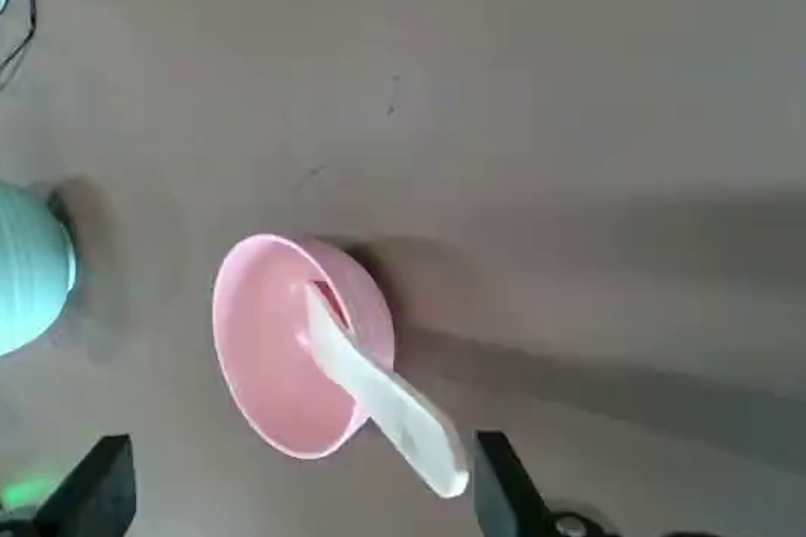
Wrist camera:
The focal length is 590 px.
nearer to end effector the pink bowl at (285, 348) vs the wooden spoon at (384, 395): The wooden spoon.
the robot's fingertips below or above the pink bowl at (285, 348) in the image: Below.
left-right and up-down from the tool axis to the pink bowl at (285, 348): Left 1.0 inches, down 1.6 inches.
